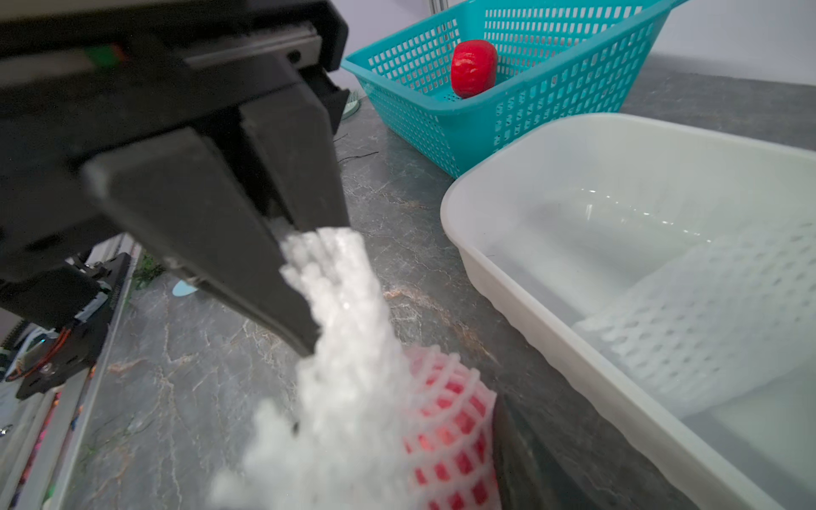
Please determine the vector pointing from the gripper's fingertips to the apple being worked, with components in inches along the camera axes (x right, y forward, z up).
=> (3.5, 12.0, 11.5)
